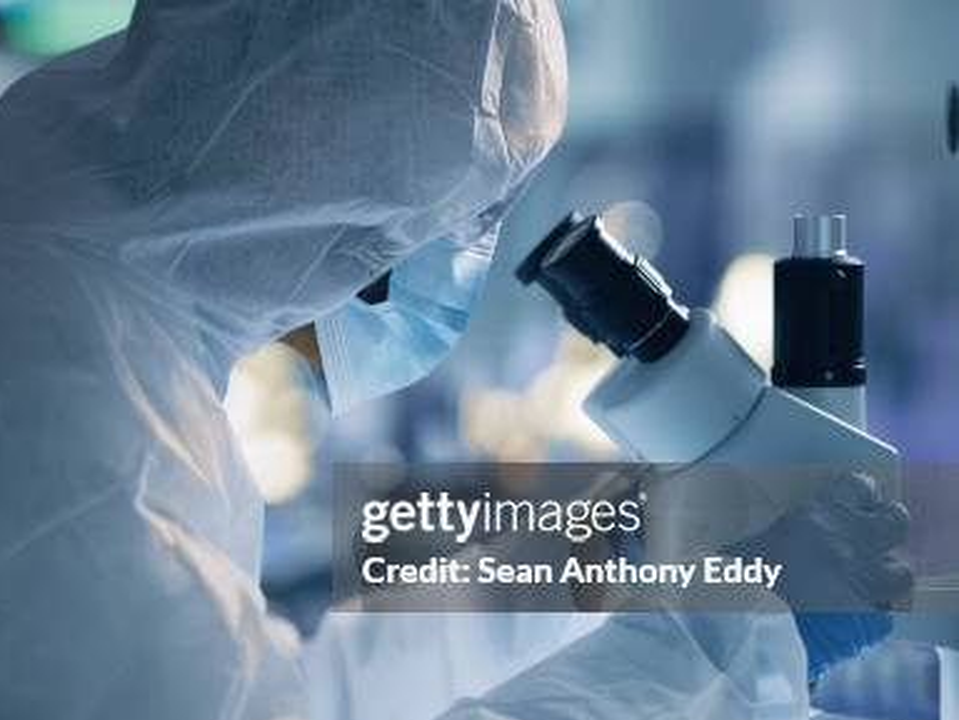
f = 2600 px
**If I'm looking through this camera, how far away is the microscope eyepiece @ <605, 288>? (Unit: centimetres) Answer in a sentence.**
The camera is separated from the microscope eyepiece @ <605, 288> by 112.9 centimetres.

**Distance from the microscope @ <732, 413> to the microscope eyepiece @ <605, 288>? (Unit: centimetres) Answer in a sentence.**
The microscope eyepiece @ <605, 288> and the microscope @ <732, 413> sit about 7.7 centimetres from each other.

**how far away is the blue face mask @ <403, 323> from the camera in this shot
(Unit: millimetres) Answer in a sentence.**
The blue face mask @ <403, 323> is at a depth of 1222 millimetres.

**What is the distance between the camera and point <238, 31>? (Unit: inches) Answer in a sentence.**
The camera is separated from point <238, 31> by 41.9 inches.

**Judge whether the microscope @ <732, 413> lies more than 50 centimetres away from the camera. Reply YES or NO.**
YES

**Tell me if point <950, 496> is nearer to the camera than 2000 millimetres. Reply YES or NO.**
YES

